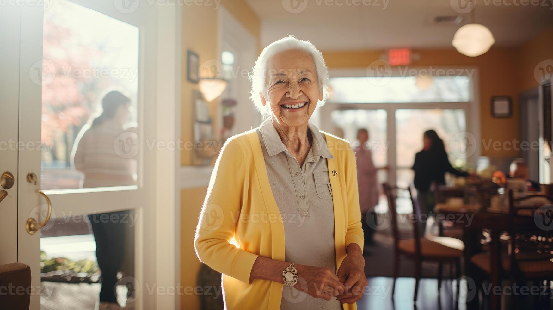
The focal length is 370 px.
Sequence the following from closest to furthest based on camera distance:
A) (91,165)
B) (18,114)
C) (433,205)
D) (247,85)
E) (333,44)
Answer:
(18,114) < (91,165) < (247,85) < (433,205) < (333,44)

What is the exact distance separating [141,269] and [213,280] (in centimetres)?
61

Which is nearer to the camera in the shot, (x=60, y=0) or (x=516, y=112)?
(x=60, y=0)

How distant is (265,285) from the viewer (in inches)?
45.3

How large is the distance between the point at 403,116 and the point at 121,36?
5.37 m

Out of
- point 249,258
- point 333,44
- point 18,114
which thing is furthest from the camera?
point 333,44

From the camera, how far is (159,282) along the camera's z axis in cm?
254

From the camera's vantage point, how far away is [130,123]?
2424 mm

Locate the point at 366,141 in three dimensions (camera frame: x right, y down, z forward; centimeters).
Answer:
(141, -21, 582)

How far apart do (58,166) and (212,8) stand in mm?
2097

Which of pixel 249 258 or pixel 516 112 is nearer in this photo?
pixel 249 258

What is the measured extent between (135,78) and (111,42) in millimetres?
279

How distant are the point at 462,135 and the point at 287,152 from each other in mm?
6108

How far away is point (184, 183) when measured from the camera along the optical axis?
276 centimetres

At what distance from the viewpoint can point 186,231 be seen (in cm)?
279

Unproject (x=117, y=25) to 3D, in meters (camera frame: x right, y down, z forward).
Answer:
(-0.98, -0.80, 2.30)

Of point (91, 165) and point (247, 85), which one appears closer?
point (91, 165)

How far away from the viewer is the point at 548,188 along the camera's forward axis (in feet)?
9.78

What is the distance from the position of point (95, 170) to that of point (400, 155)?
5557 mm

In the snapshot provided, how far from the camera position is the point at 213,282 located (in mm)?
2883

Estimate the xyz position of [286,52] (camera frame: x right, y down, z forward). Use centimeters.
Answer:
(3, -35, 128)

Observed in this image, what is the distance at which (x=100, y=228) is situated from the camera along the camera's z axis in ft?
6.96

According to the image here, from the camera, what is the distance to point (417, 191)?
17.5 feet
